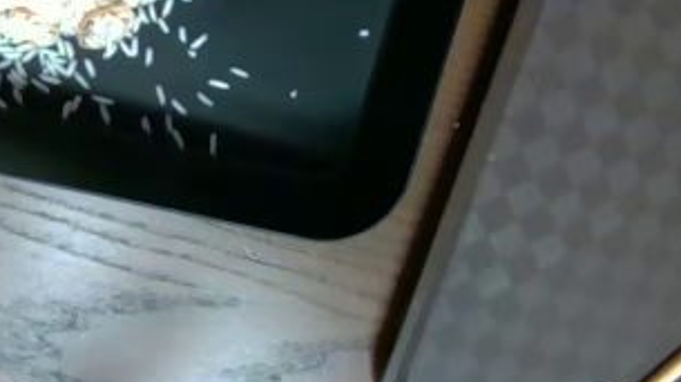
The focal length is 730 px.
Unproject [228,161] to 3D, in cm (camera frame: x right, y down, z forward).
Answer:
(-3.9, -1.0, 25.0)

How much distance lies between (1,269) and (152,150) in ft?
0.229

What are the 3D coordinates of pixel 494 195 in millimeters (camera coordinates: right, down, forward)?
(57, 1, 273)

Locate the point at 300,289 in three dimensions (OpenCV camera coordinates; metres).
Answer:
(-0.016, 0.037, 0.275)

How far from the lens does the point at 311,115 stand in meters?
0.252

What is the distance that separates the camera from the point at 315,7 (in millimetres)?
241

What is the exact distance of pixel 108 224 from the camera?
0.831ft

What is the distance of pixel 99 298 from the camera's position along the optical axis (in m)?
0.261

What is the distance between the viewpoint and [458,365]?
293 millimetres

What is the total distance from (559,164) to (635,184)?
0.033 meters

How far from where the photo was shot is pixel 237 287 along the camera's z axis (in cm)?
27.0

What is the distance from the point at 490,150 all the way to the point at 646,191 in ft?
0.221

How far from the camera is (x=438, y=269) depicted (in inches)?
10.82

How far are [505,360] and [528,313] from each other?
0.022 m

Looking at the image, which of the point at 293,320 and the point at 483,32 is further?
the point at 293,320

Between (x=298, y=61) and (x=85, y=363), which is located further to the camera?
(x=85, y=363)

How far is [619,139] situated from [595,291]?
0.062 metres

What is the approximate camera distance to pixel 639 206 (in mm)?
286

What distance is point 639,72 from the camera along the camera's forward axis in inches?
10.61
